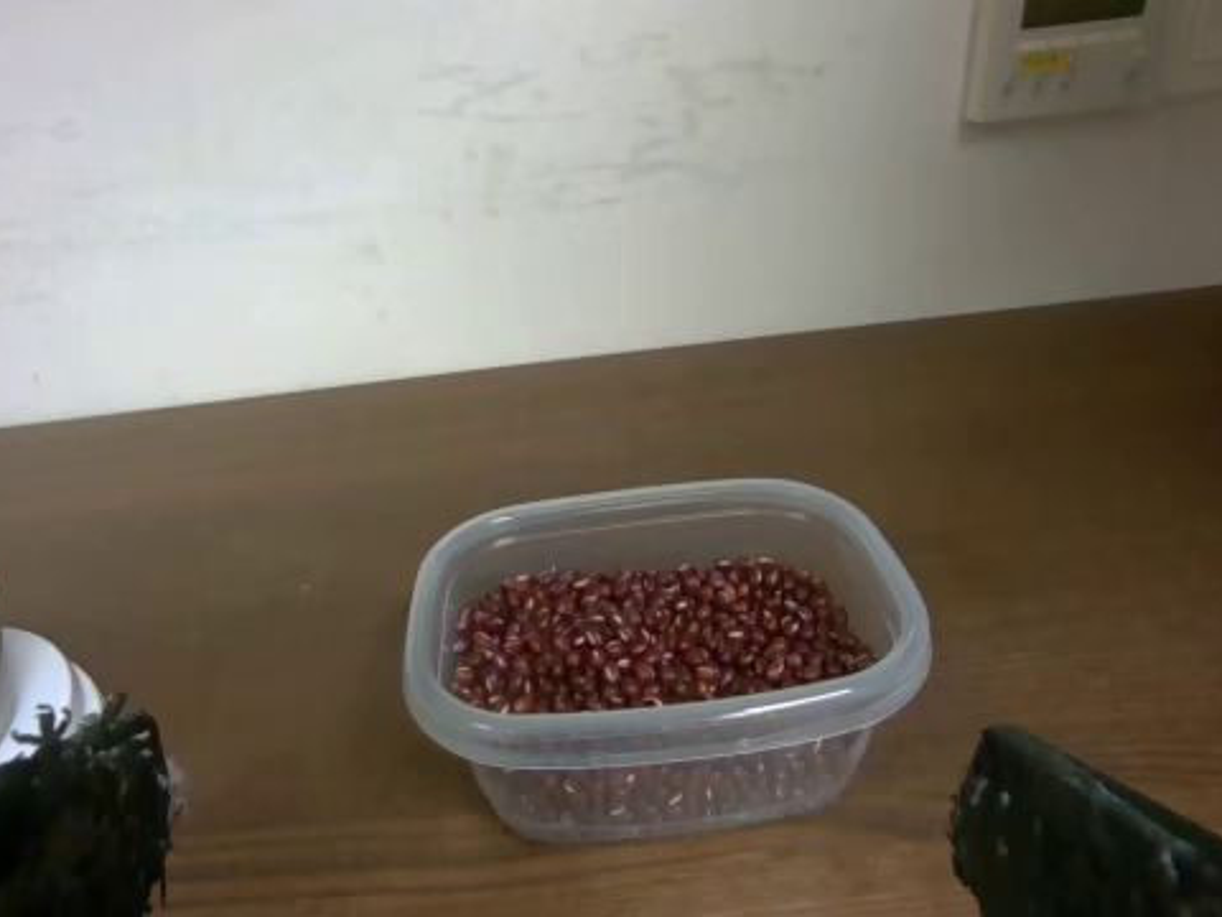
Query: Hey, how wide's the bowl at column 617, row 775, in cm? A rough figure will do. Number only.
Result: 15
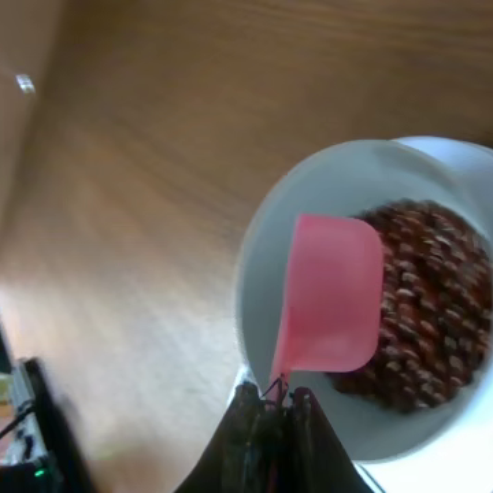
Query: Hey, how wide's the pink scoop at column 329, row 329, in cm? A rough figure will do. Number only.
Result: 3
